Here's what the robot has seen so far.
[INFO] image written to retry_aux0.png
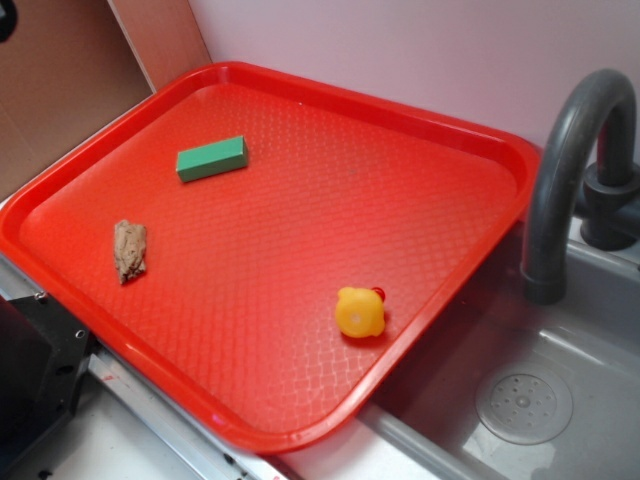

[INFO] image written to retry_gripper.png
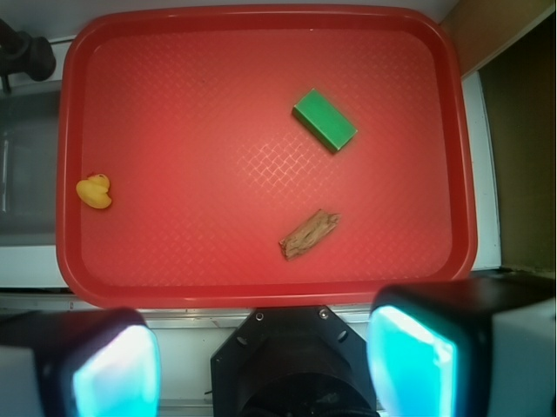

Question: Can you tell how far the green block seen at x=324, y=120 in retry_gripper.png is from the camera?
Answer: around 26.2 cm

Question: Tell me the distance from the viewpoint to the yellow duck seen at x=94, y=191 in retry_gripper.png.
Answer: around 25.7 cm

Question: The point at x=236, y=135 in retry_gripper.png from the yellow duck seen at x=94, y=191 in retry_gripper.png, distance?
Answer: around 14.1 cm

